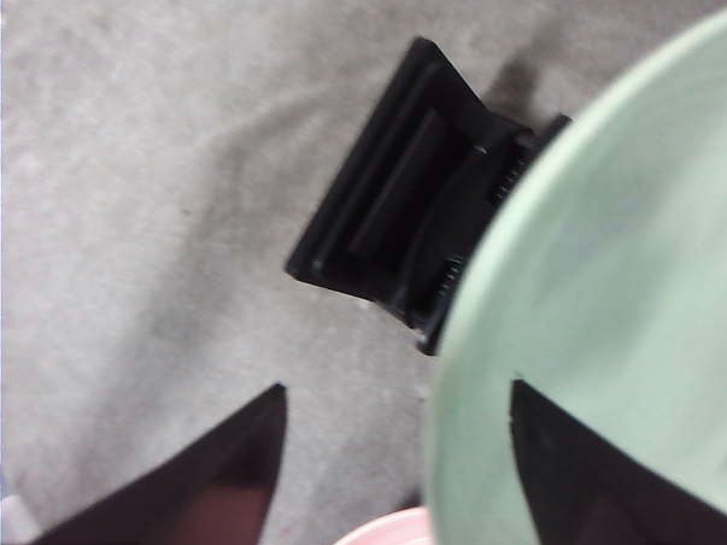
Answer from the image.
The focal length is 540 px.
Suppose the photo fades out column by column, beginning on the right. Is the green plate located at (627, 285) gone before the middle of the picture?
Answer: yes
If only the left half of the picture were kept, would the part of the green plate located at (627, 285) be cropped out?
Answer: yes
